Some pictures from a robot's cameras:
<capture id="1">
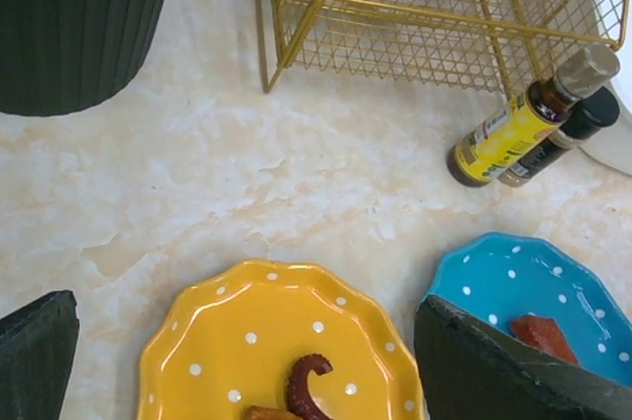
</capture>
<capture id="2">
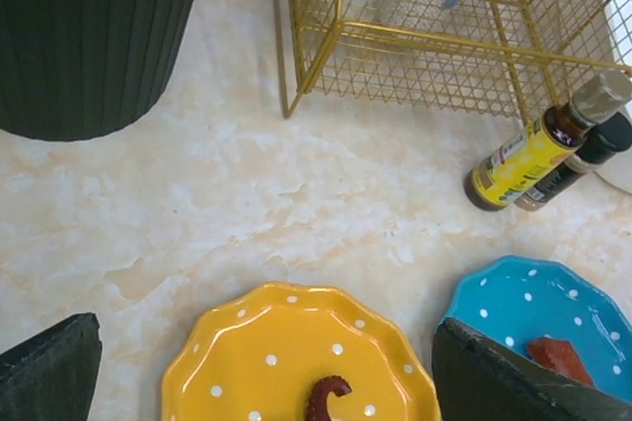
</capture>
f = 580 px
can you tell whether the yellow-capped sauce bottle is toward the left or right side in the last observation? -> Right.
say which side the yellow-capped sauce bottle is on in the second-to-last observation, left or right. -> Right.
